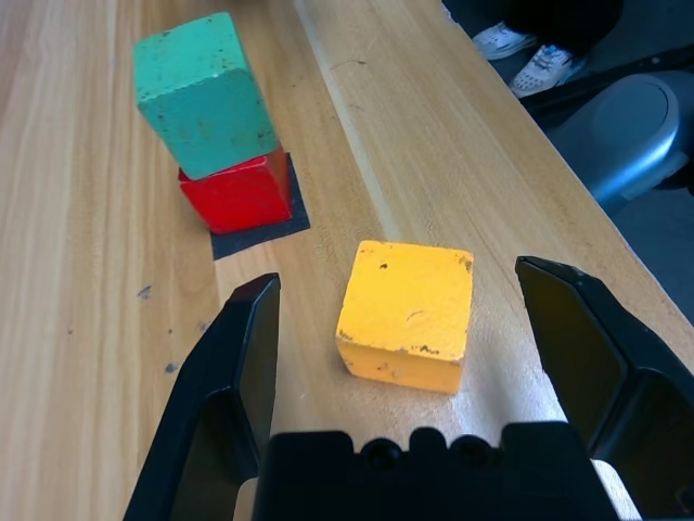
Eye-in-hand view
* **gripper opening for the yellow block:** 4.0 centimetres
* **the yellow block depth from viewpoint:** 13.6 centimetres
